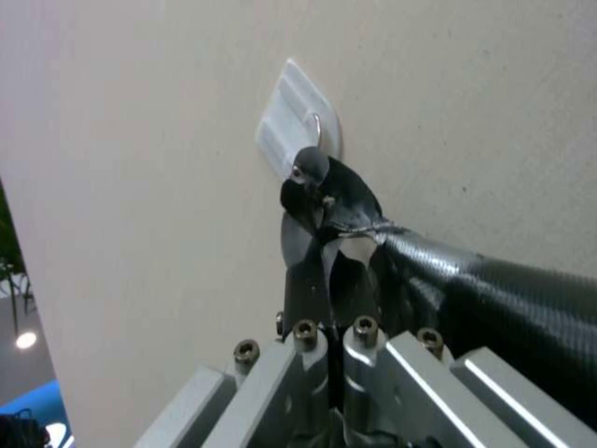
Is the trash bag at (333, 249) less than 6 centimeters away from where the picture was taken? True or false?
false
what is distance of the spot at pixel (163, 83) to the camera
The camera is 23.0 centimeters from the spot at pixel (163, 83).
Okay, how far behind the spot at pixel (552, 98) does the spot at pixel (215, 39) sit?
My estimate is 9.6 centimeters.
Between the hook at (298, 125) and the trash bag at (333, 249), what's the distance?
About 5.7 centimeters.
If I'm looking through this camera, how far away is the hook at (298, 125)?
Around 15.1 centimeters.
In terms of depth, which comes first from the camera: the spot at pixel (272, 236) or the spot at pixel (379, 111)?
The spot at pixel (379, 111) sits closer.
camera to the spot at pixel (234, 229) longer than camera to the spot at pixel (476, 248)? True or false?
true
